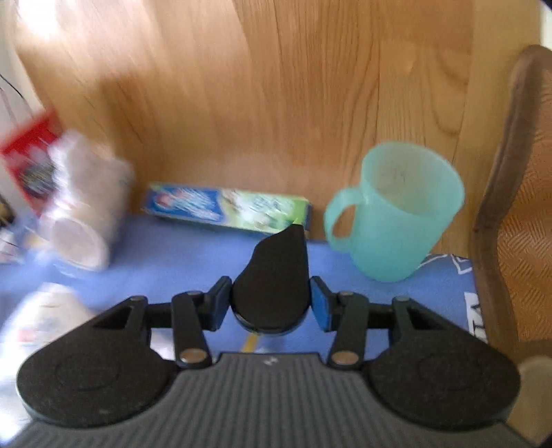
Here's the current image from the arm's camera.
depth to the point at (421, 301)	17.2 cm
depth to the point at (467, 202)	23.0 cm
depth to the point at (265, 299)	12.1 cm
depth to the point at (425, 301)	17.0 cm
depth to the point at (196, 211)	25.0 cm
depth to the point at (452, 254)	19.9 cm
